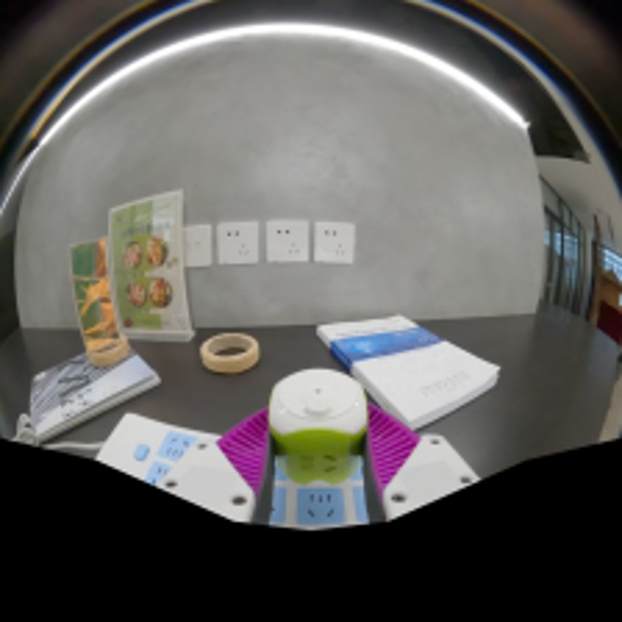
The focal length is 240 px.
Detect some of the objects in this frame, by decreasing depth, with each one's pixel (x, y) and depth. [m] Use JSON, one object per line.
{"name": "white wall socket", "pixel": [334, 242], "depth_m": 0.554}
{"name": "white wall socket", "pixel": [287, 240], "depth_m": 0.536}
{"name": "white wall socket", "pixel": [237, 242], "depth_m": 0.520}
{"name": "white wall socket", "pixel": [195, 240], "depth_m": 0.502}
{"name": "beige tape roll", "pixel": [209, 348], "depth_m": 0.445}
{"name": "white and blue book", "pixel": [412, 373], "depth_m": 0.379}
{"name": "white power strip", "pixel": [129, 451], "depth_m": 0.171}

